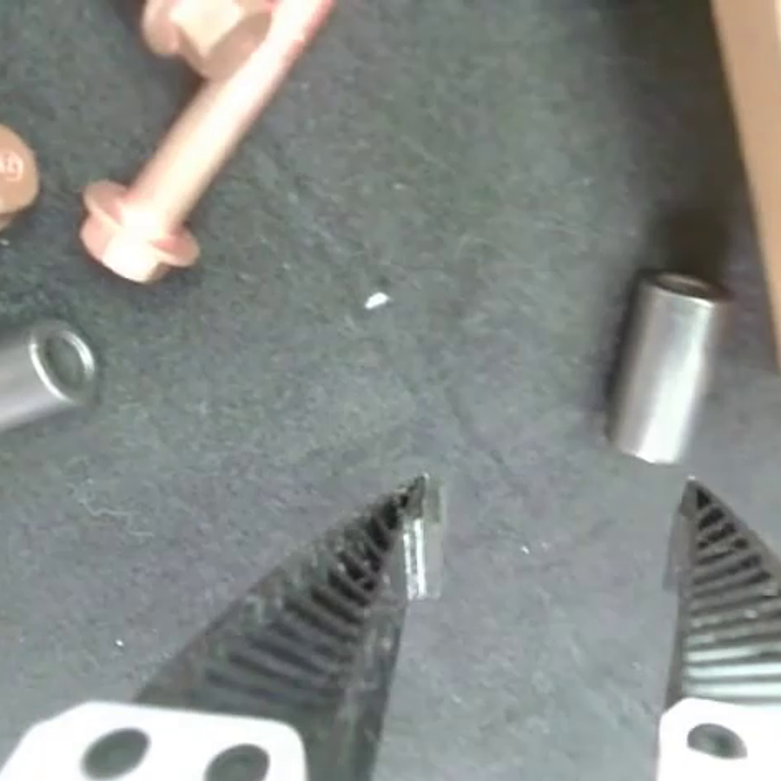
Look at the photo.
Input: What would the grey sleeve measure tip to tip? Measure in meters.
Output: 0.041 metres
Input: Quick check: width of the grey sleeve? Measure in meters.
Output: 0.020 metres
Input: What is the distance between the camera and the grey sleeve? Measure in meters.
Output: 0.161 metres
